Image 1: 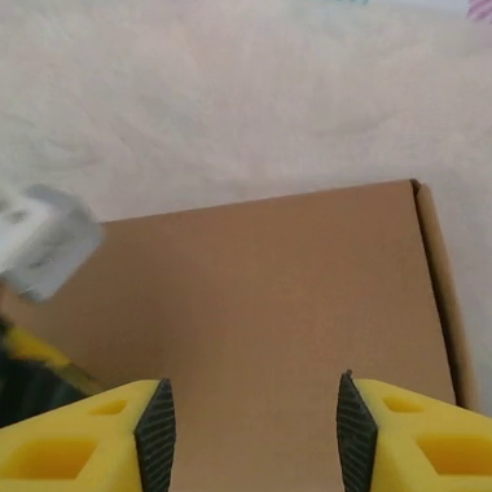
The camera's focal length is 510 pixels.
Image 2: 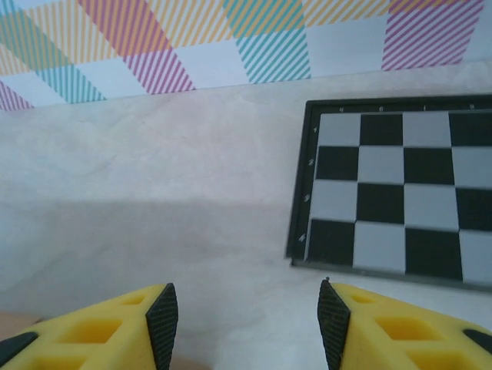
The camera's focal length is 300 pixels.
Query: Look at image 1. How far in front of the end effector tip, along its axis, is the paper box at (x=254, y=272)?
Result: about 177 millimeters
